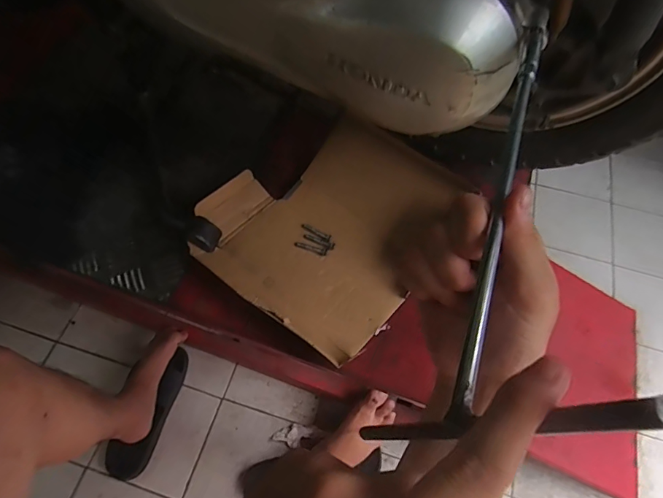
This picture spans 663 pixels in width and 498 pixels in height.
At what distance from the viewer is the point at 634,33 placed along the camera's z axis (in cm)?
33.7

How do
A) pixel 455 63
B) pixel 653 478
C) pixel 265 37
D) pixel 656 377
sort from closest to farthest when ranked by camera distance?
pixel 455 63 < pixel 265 37 < pixel 653 478 < pixel 656 377

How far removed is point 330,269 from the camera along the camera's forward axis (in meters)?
0.541

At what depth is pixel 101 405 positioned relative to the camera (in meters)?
0.617

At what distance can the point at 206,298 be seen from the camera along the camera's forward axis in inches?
20.44

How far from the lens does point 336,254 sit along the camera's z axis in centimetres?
54.9

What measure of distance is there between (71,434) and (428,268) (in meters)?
0.497

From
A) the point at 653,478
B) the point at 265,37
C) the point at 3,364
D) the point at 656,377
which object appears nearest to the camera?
the point at 265,37

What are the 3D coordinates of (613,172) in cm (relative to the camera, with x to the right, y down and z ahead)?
(74.3, -20.2, 120.4)

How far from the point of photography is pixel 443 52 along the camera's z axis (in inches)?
12.25

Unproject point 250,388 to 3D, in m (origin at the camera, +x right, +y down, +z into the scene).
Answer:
(-0.170, 0.291, 0.913)

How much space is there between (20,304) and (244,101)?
706 millimetres

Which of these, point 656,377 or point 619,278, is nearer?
point 656,377

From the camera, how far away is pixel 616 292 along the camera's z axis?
105.0 cm

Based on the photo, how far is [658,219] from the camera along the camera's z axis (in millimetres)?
1135

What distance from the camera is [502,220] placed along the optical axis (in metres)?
0.231

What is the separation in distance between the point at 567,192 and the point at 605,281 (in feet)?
0.861

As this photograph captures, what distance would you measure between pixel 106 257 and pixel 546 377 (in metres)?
0.521

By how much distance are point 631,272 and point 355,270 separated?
0.859 meters

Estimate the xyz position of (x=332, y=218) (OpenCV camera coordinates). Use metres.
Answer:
(0.001, -0.039, 0.566)

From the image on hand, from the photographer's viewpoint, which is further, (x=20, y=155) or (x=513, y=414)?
(x=20, y=155)

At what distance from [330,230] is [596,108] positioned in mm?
311

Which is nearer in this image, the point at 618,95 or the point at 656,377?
the point at 618,95
